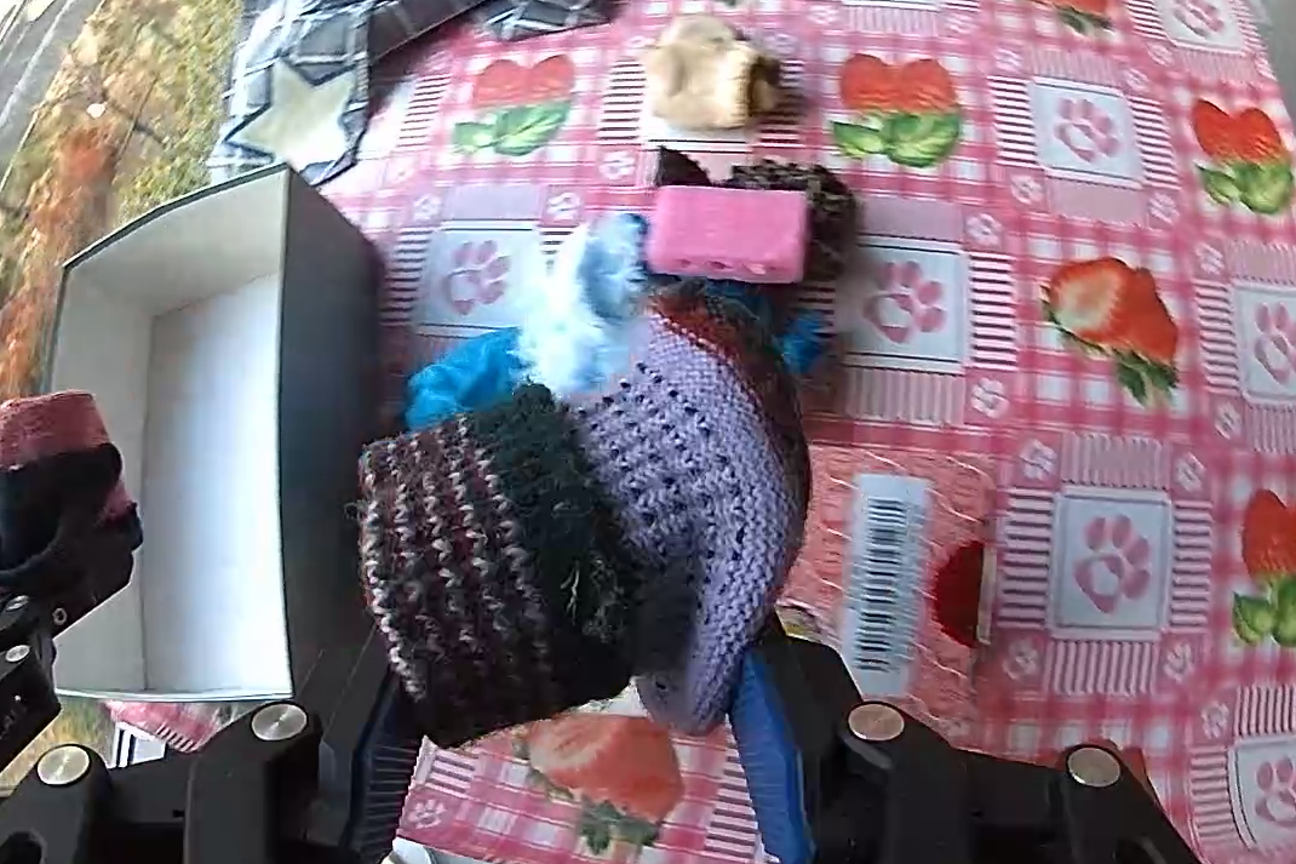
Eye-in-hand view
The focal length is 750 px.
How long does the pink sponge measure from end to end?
7.2cm
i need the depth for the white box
48.3cm
